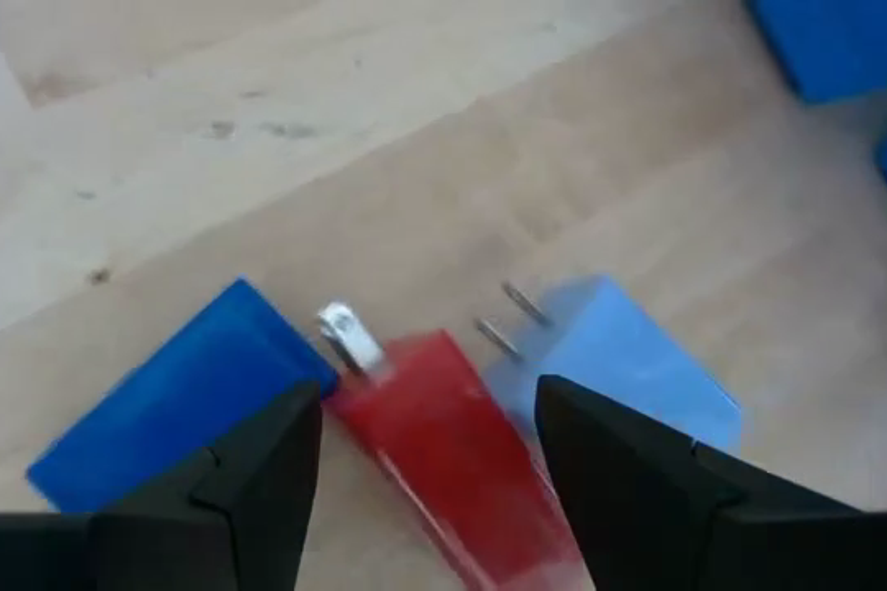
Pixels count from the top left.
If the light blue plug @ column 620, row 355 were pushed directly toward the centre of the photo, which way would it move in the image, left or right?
Left

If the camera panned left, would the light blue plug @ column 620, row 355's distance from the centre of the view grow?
Yes

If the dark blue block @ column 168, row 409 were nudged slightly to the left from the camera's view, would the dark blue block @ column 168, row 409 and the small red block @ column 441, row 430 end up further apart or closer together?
Further apart

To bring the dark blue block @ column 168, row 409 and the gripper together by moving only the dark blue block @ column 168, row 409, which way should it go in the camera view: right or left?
Right

